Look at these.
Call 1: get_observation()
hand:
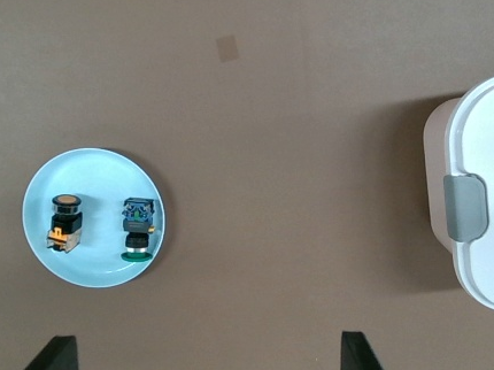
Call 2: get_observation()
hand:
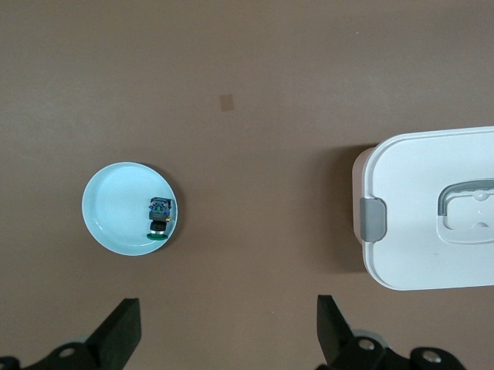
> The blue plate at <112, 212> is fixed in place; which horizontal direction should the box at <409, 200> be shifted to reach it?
left
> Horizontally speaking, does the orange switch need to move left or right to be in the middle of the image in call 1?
right
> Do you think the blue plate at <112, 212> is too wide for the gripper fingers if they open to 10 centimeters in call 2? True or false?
true
